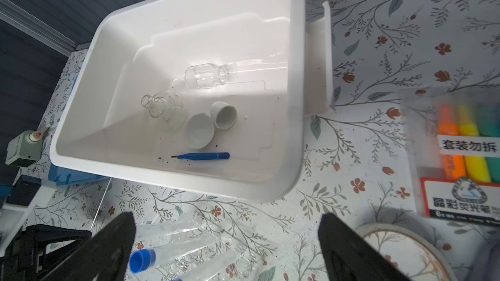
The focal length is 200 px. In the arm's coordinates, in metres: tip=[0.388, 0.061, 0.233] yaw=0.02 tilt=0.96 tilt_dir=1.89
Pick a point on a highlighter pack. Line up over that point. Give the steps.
Highlighter pack: at (459, 125)
Where the gripper would land: (284, 213)
Error right in the image: about 0.210 m
Error up in the image: about 0.085 m
Image right, in the arm's axes = (cos(yaw), sin(yaw)) = (cos(0.02), sin(0.02)) = (1.000, 0.020)
Image up, in the arm's axes = (-sin(yaw), cos(yaw)) = (-0.020, 1.000)
Move = error right * image right + error up * image up = 0.210 * (1.000, 0.020) + 0.085 * (-0.020, 1.000) = (0.208, 0.089) m
New position = tip + move = (0.388, 0.061) + (0.208, 0.089) = (0.596, 0.150) m
Length of the move = sqrt(0.208^2 + 0.089^2) = 0.226 m
Already lined up (within 0.02 m)? 0.226 >= 0.02, so no
